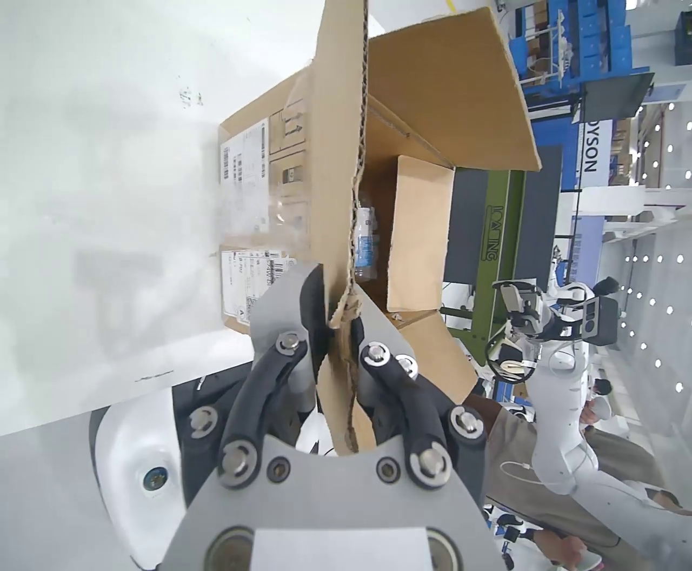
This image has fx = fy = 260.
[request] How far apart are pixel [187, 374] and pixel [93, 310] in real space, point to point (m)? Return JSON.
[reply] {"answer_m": 0.12}
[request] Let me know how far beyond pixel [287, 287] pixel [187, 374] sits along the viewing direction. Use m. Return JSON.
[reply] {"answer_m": 0.19}
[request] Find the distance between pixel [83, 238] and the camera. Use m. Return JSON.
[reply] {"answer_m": 0.21}
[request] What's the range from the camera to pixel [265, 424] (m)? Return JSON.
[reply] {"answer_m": 0.07}
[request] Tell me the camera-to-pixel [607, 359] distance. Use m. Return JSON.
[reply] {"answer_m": 4.95}
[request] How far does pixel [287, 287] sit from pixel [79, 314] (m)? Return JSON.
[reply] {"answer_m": 0.24}
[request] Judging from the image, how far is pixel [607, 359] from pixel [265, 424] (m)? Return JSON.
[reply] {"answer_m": 7.60}
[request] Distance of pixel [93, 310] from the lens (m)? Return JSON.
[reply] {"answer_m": 0.23}
